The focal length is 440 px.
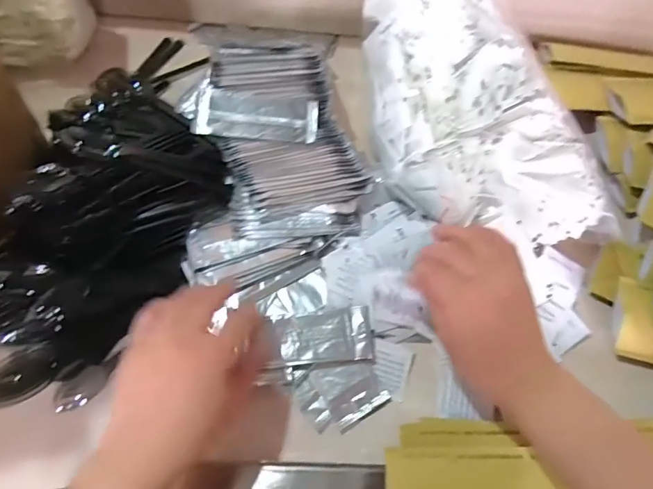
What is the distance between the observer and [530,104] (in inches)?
16.57

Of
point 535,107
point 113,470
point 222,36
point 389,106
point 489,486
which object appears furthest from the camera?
point 222,36

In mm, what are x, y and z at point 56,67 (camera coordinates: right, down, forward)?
(-349, -229, 574)

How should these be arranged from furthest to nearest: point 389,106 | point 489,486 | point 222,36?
point 222,36, point 389,106, point 489,486

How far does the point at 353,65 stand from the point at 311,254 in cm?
29.5

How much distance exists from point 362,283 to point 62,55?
0.447 m

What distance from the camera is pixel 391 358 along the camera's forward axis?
0.407m

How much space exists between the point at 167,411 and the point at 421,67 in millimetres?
392

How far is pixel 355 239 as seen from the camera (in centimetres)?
43.2

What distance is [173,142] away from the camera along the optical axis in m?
0.439

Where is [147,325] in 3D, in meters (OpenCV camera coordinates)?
(-0.133, 0.060, 0.329)

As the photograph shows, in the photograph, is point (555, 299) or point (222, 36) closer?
point (555, 299)

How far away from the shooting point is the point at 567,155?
41.4 cm

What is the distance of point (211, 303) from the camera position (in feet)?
1.146

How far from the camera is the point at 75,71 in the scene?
0.583 meters

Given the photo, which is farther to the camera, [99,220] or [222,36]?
[222,36]

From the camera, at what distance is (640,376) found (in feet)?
1.336

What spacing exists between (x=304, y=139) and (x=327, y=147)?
0.99 inches

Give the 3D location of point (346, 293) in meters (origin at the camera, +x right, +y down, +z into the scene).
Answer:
(0.019, 0.046, 0.413)

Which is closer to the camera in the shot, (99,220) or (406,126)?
(99,220)

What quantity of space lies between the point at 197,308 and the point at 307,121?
0.749 feet

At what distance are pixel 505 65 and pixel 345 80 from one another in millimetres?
206

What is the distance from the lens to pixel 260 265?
16.72 inches
